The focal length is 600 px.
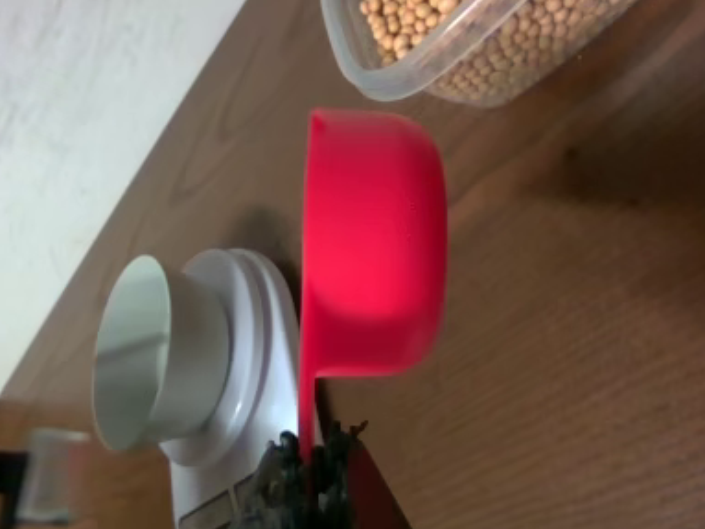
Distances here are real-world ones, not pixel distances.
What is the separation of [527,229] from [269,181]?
0.225 m

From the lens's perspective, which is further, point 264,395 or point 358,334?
point 264,395

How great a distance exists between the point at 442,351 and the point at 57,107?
48.6 cm

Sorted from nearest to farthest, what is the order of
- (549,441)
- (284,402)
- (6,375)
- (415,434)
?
(549,441) → (415,434) → (284,402) → (6,375)

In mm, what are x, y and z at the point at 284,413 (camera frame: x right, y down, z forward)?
(-38, 83, 328)

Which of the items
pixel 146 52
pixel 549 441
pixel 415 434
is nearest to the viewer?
pixel 549 441

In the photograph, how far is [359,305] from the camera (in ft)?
0.324

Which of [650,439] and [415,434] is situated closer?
[650,439]

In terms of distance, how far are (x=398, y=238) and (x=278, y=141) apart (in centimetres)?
35.3

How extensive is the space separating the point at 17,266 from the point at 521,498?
72.9 centimetres

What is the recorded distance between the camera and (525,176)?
10.57 inches

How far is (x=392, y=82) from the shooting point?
234 millimetres

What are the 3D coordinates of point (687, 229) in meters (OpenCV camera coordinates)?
(0.113, -0.012, 0.214)

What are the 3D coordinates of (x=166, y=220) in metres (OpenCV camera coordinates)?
(-0.182, -0.043, 0.571)

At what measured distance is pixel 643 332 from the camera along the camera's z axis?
8.54 inches

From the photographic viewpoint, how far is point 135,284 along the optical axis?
38.9 centimetres

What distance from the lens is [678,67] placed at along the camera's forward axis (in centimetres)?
22.9

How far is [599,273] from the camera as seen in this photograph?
0.234 m

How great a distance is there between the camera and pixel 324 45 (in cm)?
41.7

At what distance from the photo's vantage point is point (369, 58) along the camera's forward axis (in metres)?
0.263

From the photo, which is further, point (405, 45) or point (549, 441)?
point (405, 45)

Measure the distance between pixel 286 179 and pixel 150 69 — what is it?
0.810ft

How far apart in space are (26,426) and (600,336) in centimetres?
84.6
